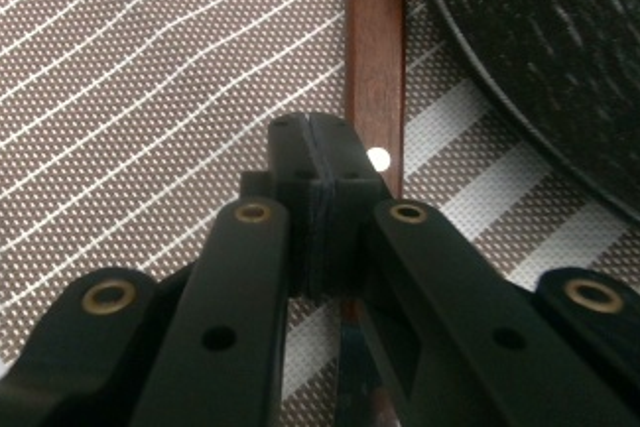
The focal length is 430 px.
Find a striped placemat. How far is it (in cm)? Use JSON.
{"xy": [105, 81], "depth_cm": 11.8}
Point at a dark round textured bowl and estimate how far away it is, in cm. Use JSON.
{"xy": [587, 63], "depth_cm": 10.3}
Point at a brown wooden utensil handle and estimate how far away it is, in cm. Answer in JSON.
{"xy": [373, 52], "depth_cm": 11.2}
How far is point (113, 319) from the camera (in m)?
0.057
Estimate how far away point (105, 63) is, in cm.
11.9
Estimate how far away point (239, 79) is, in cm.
11.6
